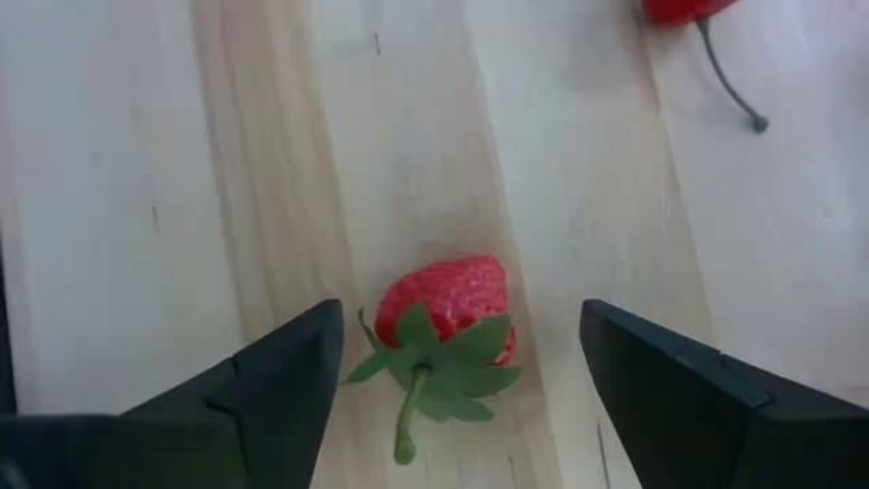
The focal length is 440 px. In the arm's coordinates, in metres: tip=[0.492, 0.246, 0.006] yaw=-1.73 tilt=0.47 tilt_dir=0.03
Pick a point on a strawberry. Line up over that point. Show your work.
Strawberry: pixel (441, 341)
Where the gripper would land: (476, 320)
Offset right in the picture ~ -0.008 m
Offset up in the picture ~ -0.003 m
Picture right, in the arm's axes = (cos(yaw), sin(yaw)) = (cos(-1.73), sin(-1.73)) = (-0.159, -0.987)
Picture up, in the arm's axes = (-sin(yaw), cos(yaw)) = (0.987, -0.159)
Move = offset right * picture right + offset up * picture up = -0.008 * (-0.159, -0.987) + (-0.003) * (0.987, -0.159) = (-0.002, 0.008) m
Target = tip + move = (0.492, 0.246) + (-0.002, 0.008) = (0.490, 0.254) m
Distance to move = sqrt((-0.002)**2 + 0.008**2) = 0.008 m
Lined up to begin with (within 0.02 m)? 0.008 < 0.02, so yes
